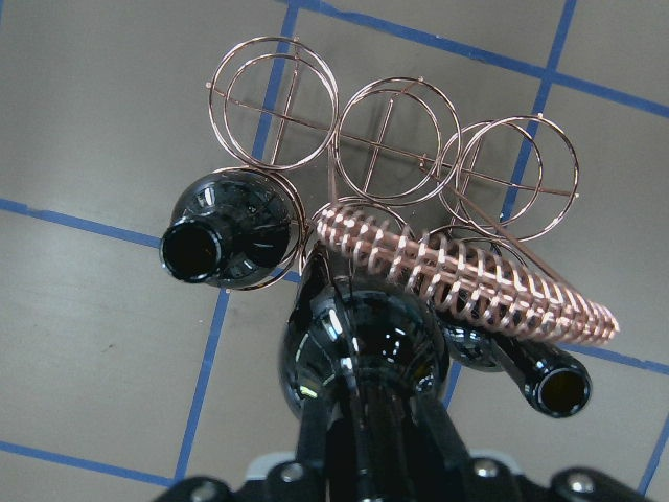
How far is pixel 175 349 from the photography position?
1.527ft

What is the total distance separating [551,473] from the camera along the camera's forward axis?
1.660ft

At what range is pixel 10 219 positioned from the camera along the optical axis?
43.7 centimetres

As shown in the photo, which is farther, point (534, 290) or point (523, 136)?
point (523, 136)

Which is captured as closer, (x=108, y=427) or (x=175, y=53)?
(x=175, y=53)

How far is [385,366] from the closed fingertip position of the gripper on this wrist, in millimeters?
22

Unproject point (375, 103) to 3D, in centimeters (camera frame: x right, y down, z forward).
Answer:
(3.1, -13.0, 43.4)

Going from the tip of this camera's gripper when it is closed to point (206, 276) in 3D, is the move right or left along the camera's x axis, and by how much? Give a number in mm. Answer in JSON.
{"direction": "left", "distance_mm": 69}

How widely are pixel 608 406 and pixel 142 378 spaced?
1.546 ft

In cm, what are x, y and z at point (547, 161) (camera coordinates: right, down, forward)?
(19.2, -8.0, 45.0)

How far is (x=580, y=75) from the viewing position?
438 mm

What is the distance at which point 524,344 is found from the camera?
216mm

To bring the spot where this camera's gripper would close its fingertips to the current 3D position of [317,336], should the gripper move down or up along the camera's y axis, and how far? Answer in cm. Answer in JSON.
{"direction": "up", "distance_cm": 2.6}

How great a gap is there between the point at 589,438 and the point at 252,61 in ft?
1.641

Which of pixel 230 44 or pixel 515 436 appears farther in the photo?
pixel 515 436

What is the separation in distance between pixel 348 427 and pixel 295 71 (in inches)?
13.94

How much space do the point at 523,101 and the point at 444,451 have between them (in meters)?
0.391

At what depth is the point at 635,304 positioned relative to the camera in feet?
1.570

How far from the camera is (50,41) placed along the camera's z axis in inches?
16.29

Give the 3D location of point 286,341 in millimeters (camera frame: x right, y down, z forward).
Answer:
(-22, 38, 195)

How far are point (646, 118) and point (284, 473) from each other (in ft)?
1.578

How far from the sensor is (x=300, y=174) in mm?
441

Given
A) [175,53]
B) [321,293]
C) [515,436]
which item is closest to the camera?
[321,293]

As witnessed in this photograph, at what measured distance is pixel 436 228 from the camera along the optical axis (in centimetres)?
45.0

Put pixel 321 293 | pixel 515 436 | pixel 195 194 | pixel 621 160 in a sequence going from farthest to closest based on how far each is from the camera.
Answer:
pixel 515 436, pixel 621 160, pixel 195 194, pixel 321 293

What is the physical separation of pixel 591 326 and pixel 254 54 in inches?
13.69

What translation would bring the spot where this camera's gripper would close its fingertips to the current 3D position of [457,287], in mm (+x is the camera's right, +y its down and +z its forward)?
(40, -43, 52)
